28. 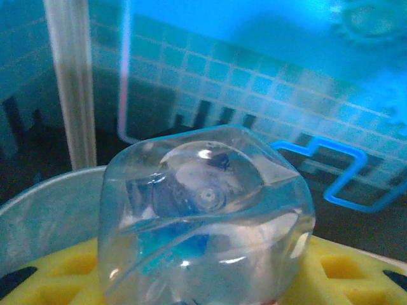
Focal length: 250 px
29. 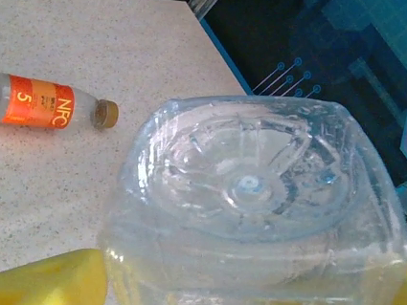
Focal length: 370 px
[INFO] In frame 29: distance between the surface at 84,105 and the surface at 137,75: 17.8 cm
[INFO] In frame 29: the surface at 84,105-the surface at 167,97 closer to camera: The surface at 84,105
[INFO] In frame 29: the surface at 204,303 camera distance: 6.6 cm
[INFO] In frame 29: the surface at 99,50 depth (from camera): 63.5 cm
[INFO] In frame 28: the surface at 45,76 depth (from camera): 36.9 cm
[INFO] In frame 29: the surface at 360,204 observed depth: 7.0 cm
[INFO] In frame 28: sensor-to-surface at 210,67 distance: 39.7 cm
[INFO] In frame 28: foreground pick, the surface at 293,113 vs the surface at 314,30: The surface at 314,30
